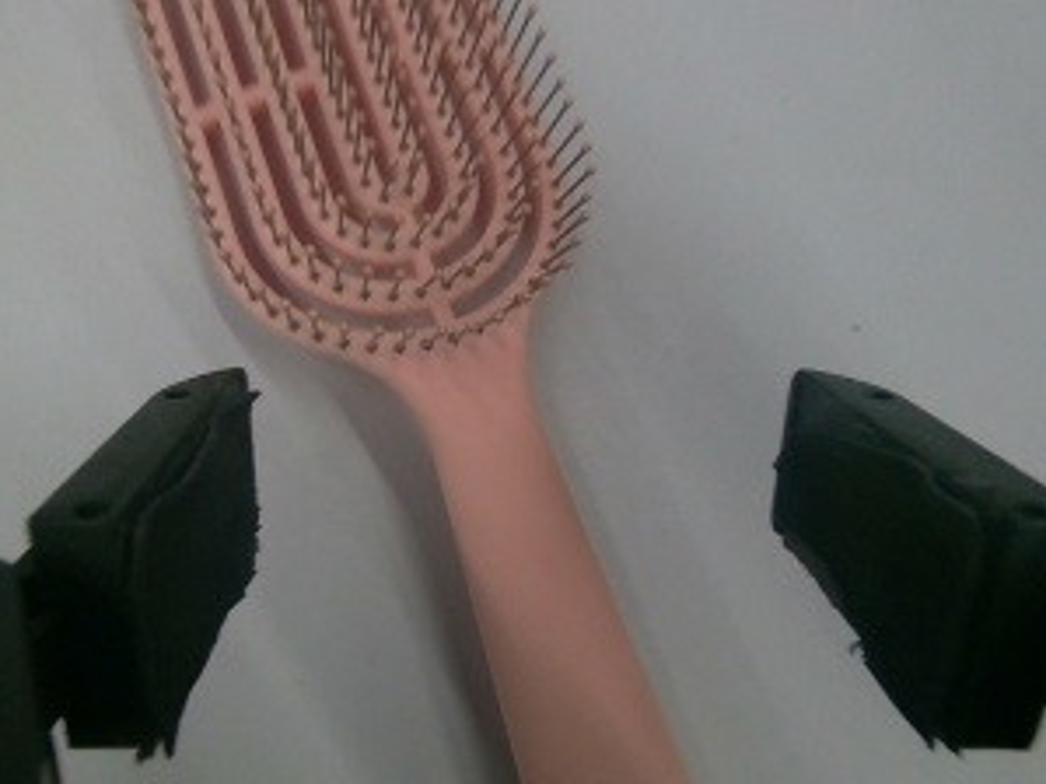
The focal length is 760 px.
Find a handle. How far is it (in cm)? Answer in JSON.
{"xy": [578, 701], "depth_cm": 13.4}
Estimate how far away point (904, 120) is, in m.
0.18
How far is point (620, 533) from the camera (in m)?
0.16
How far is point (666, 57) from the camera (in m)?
0.17
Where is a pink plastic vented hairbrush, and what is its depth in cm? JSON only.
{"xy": [383, 141], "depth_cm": 14.8}
